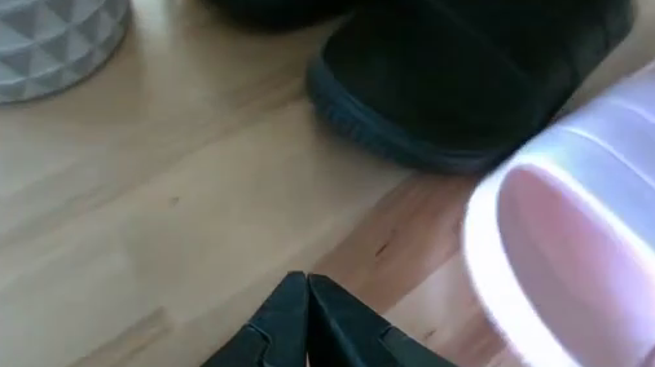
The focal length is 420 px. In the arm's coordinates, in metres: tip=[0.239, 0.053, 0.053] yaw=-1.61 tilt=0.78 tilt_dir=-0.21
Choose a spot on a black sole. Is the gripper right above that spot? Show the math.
Black sole: at (356, 122)
Where the gripper would land: (271, 335)
Offset right in the picture ≈ 0.033 m
Offset up in the picture ≈ 0.087 m
Picture right, in the arm's axes = (cos(yaw), sin(yaw)) = (cos(-1.61), sin(-1.61)) = (-0.039, -0.999)
Picture up, in the arm's axes = (-sin(yaw), cos(yaw)) = (0.999, -0.039)
Move = offset right * picture right + offset up * picture up = 0.033 * (-0.039, -0.999) + 0.087 * (0.999, -0.039) = (0.086, -0.036) m
New position = tip + move = (0.239, 0.053) + (0.086, -0.036) = (0.325, 0.017) m
Distance to move = sqrt(0.086^2 + (-0.036)^2) = 0.093 m
Lined up (within 0.02 m)? 0.093 >= 0.02, so no
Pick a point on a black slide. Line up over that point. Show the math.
Black slide: at (448, 70)
Where the gripper would land: (271, 335)
Offset right in the picture ≈ 0.083 m
Offset up in the picture ≈ 0.124 m
Picture right, in the arm's axes = (cos(yaw), sin(yaw)) = (cos(-1.61), sin(-1.61)) = (-0.039, -0.999)
Picture up, in the arm's axes = (-sin(yaw), cos(yaw)) = (0.999, -0.039)
Move = offset right * picture right + offset up * picture up = 0.083 * (-0.039, -0.999) + 0.124 * (0.999, -0.039) = (0.121, -0.088) m
New position = tip + move = (0.239, 0.053) + (0.121, -0.088) = (0.360, -0.035) m
Distance to move = sqrt(0.121^2 + (-0.088)^2) = 0.150 m
Lined up already (within 0.02 m)? 0.150 >= 0.02, so no
